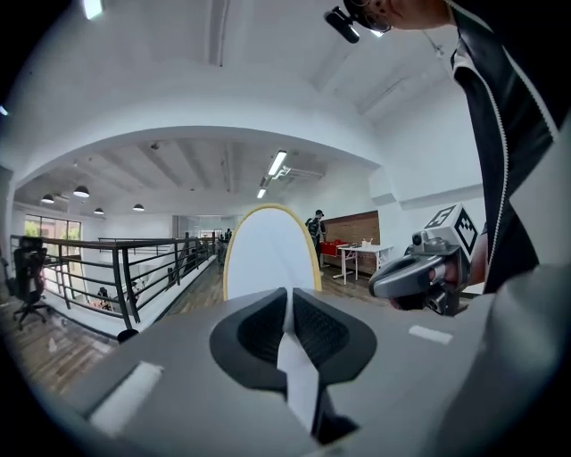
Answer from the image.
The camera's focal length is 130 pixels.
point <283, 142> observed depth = 146 cm
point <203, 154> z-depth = 341 cm
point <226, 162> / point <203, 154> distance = 73 cm
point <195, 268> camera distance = 342 cm
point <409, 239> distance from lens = 170 cm
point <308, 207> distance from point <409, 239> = 337 cm
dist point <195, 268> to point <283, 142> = 402 cm
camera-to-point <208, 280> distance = 277 cm
